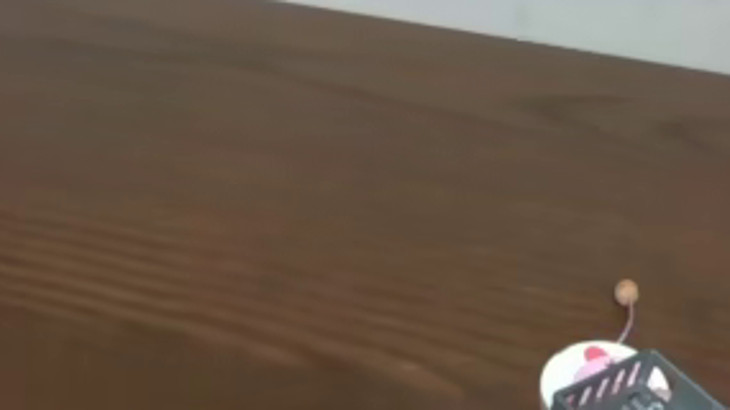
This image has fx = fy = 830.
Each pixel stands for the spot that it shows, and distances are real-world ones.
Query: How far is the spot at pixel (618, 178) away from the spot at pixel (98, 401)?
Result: Roughly 28.4 cm.
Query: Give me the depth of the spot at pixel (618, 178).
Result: Roughly 45.6 cm.
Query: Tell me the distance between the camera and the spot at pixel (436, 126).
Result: Roughly 49.9 cm.
